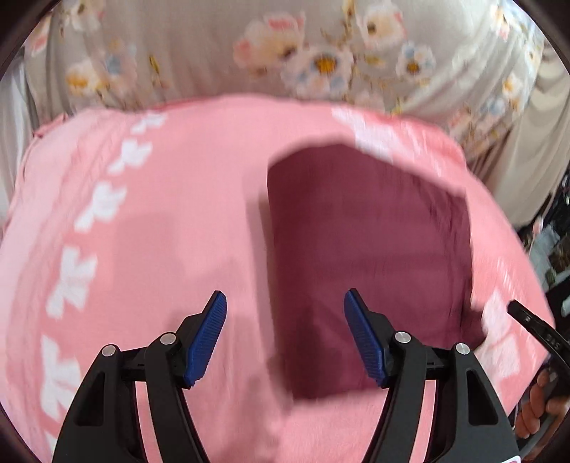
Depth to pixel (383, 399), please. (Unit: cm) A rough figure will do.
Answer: 18 cm
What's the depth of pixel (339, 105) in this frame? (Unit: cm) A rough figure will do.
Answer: 61 cm
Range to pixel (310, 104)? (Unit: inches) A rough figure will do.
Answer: 24 in
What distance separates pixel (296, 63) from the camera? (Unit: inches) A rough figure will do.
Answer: 18 in
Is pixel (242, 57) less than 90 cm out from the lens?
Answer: Yes
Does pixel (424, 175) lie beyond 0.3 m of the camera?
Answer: Yes
